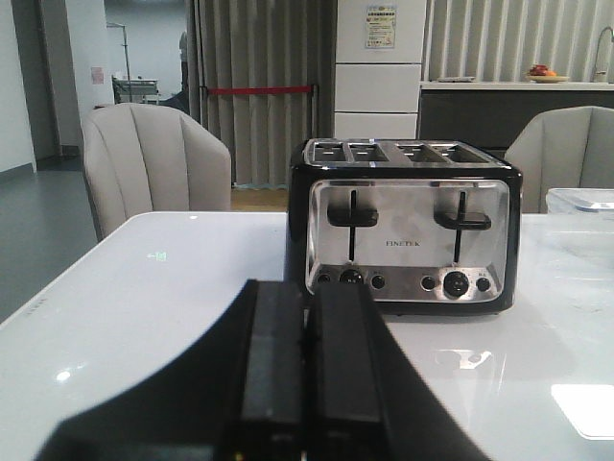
Comparing point [92, 340] with point [142, 195], the object at greater depth is point [142, 195].
Depth comparison of point [170, 402] and point [146, 201]: the farther is point [146, 201].
Point [436, 370] appears at a camera distance of 17.5 in.
Between point [176, 198] and point [436, 370], the distance is 51.6 in.
When point [176, 198] and point [535, 377] are compared by distance to the camera, the closer is point [535, 377].
